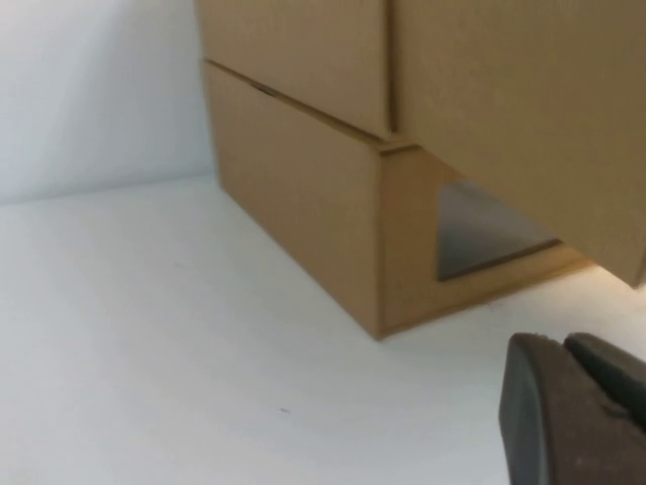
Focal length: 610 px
Depth reading at the point at <205, 253>? The camera is 0.474 m from the point at <205, 253>.
Depth reading at the point at <293, 418>? The camera is 0.312 m from the point at <293, 418>.
Depth reading at the point at <76, 120>? The camera is 0.552 m from the point at <76, 120>.
Depth reading at the point at <131, 387>? The camera is 0.340 m from the point at <131, 387>.
Depth reading at the point at <109, 201>? The camera is 0.570 m from the point at <109, 201>.
Depth reading at the point at <624, 69>? The camera is 0.189 m from the point at <624, 69>.
What distance separates the point at <272, 419> from the camera? It's about 0.312 m away.
